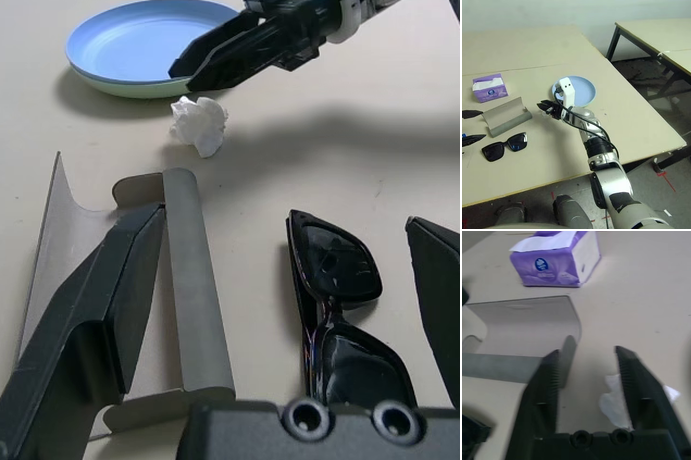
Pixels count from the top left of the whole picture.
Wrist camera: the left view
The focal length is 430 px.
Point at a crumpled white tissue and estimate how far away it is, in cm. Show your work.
Position in the image: (200, 123)
Edge pixels: (171, 127), (225, 127)
Size in pixels = 225 − 171 = 54 px
True size ≈ 4.4 cm
Depth = focal length × true size ÷ size in pixels = 430 × 4.4 ÷ 54 = 35.0 cm
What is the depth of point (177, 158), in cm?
34.3
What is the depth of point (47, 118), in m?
0.399
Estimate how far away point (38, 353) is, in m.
0.072
